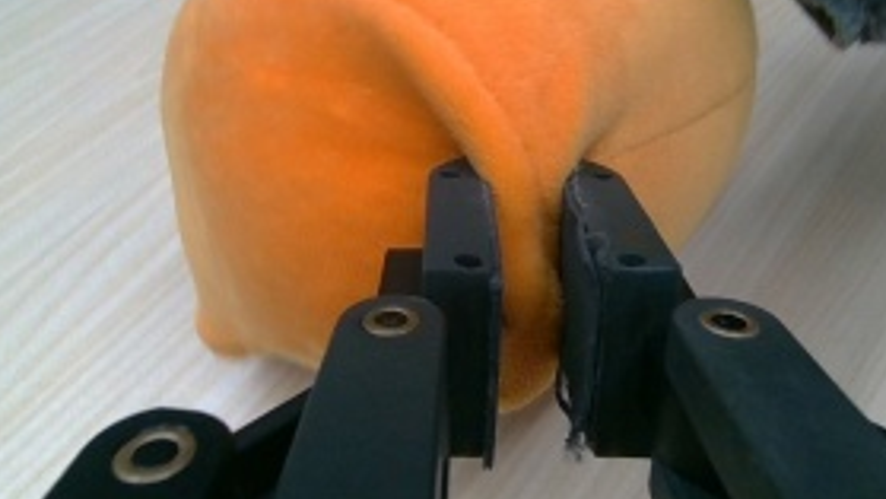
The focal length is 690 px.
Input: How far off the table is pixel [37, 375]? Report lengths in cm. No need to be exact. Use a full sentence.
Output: Measured up from the table, pixel [37, 375] is at 0 cm.
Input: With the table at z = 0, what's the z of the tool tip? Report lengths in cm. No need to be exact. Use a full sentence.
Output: The tool tip's height over the table is 7 cm.
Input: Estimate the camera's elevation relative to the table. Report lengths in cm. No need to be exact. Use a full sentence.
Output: The lens's height over the table is 16 cm.
